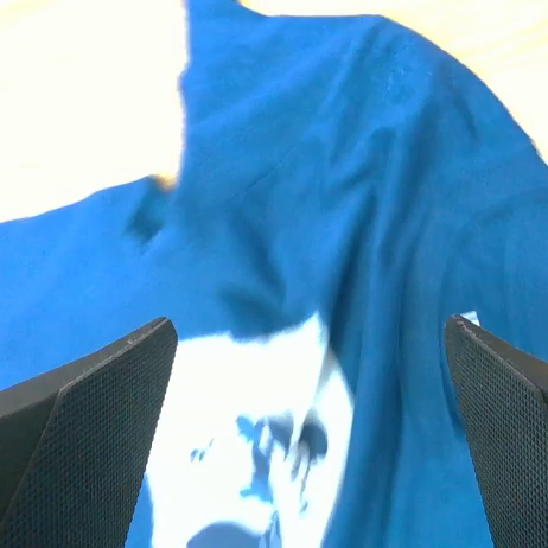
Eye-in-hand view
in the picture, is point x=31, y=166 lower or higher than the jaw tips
Point x=31, y=166 is higher in the picture.
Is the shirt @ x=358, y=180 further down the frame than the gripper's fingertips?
No.
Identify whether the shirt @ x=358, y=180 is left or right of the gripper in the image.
I'd say right.
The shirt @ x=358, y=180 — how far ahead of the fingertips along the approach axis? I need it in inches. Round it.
5 inches ahead.
